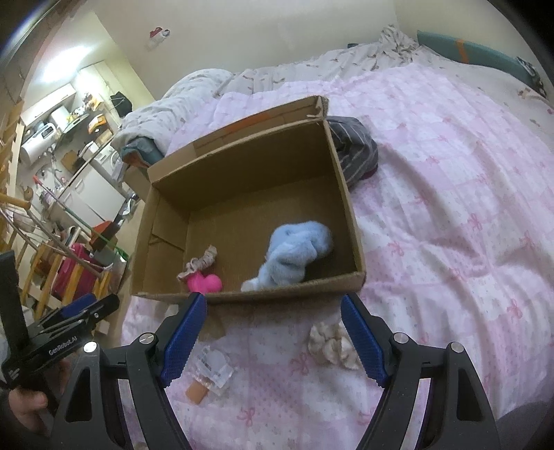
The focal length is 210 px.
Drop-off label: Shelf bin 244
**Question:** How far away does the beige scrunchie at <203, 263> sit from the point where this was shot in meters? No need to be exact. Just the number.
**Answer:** 0.28

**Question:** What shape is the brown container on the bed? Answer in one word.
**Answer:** Rectangular

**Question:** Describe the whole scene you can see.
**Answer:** Your two black gripper fingers reach over a bed with a pale pink quilted cover, where a brown box holds a couple of soft items and a few more small fabric pieces lie in front of it. A dark bunched fabric item sits behind the box, and rumpled bedding lies near the wall. At the left there is a cluttered area, with a black camera and part of a hand near the edge.

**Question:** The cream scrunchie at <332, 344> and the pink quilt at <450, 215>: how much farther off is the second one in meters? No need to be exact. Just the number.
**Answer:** 0.04

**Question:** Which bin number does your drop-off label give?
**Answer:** Bin 244

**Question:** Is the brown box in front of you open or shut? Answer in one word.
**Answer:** Open

